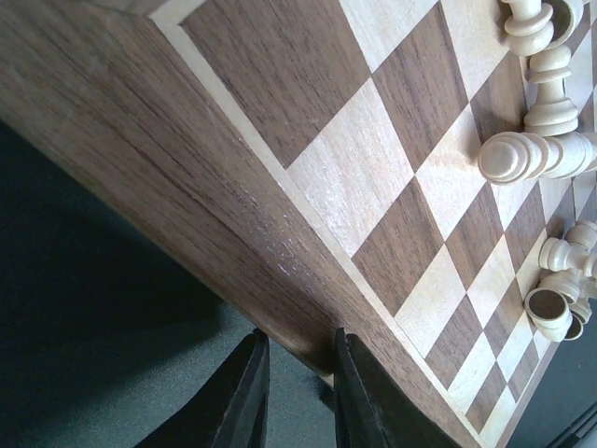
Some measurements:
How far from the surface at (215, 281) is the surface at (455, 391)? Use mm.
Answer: 129
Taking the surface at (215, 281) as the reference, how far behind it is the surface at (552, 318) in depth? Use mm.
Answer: 96
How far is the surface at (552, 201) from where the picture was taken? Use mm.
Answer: 166
